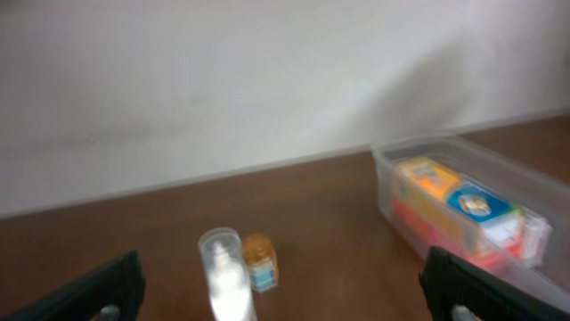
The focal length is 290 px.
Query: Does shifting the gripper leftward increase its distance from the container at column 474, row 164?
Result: Yes.
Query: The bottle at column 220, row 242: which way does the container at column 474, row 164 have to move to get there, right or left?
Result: Left.
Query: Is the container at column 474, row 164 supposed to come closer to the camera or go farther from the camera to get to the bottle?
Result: Closer.
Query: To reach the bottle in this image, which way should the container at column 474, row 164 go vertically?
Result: Down.
